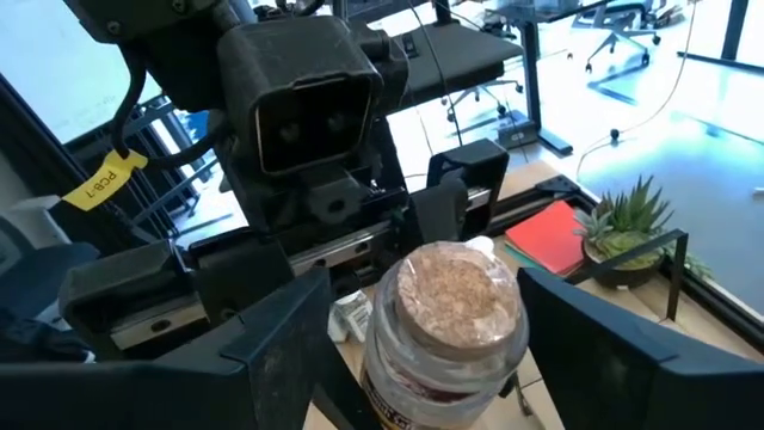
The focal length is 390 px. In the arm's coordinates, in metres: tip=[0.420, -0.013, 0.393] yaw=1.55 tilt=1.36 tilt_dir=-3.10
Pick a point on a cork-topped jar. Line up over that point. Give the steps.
Cork-topped jar: at (447, 336)
Spot straight below the gripper: (427, 282)
Offset right in the image ≈ 0.003 m
Offset up in the image ≈ -0.023 m
Image right, in the arm's axes = (cos(yaw), sin(yaw)) = (cos(1.55), sin(1.55)) = (0.021, 1.000)
Image up, in the arm's axes = (-sin(yaw), cos(yaw)) = (-1.000, 0.021)
Move = offset right × image right + offset up × image up = 0.003 × (0.021, 1.000) + (-0.023) × (-1.000, 0.021) = (0.023, 0.003) m
Target = tip + move = (0.420, -0.013) + (0.023, 0.003) = (0.443, -0.010) m
Length of the move = √(0.023² + 0.003²) = 0.023 m
Already lined up (within 0.02 m)? 0.023 ≥ 0.02, so no
